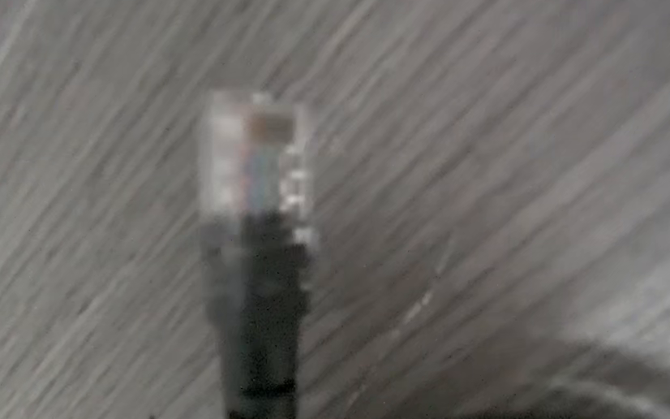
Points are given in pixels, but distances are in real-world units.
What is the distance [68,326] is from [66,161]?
0.089ft

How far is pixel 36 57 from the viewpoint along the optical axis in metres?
0.083

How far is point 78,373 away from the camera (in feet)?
0.307

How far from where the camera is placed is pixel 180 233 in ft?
0.275

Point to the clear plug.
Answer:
(251,162)

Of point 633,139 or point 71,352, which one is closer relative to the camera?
point 633,139

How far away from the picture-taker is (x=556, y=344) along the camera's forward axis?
0.075 m

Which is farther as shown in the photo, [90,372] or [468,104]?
[90,372]

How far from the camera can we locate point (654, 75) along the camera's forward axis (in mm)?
67

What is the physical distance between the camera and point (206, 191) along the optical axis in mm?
82

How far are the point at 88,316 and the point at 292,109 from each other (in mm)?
49

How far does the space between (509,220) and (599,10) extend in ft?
0.083

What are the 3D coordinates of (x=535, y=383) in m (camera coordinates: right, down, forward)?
(0.028, 0.023, 0.077)

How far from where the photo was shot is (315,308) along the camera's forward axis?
0.268 feet

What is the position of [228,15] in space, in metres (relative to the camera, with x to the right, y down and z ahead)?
(-0.015, -0.024, 0.076)

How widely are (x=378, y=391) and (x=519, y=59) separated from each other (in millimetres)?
48

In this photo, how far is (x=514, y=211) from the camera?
0.240 feet
